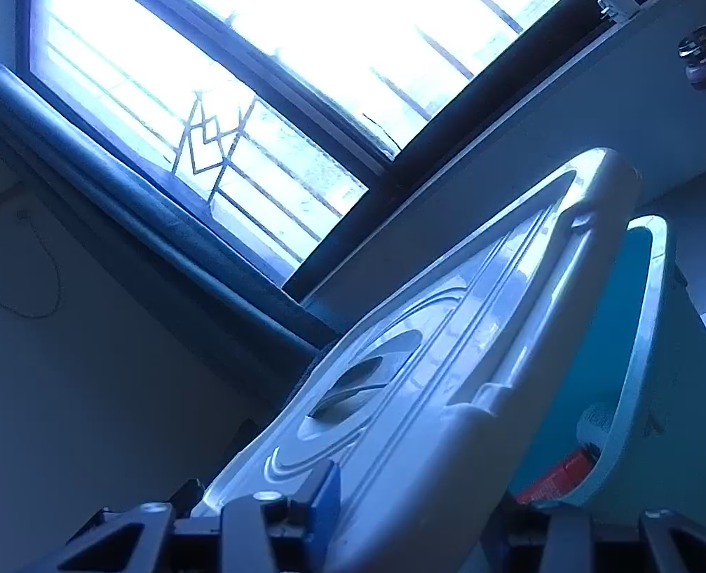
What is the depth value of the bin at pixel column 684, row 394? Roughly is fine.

231 millimetres.

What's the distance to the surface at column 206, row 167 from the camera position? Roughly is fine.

1496 millimetres.

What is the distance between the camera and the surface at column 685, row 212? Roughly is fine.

581 millimetres.

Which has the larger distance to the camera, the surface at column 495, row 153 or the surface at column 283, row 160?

The surface at column 283, row 160.

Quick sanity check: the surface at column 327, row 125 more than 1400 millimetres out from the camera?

No.

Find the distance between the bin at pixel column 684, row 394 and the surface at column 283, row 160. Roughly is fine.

1217 millimetres.

